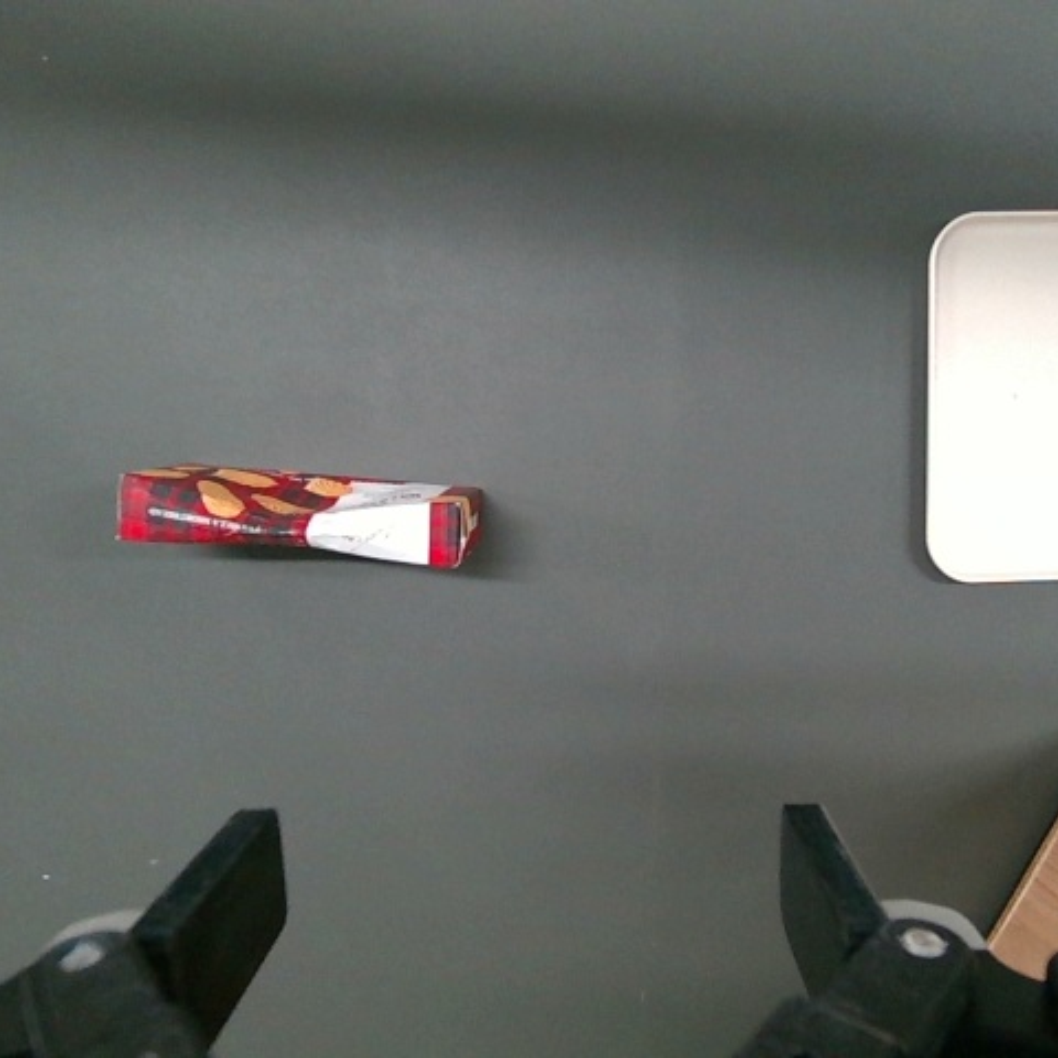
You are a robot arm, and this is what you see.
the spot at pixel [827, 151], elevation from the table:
0 centimeters.
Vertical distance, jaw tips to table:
47 centimeters.
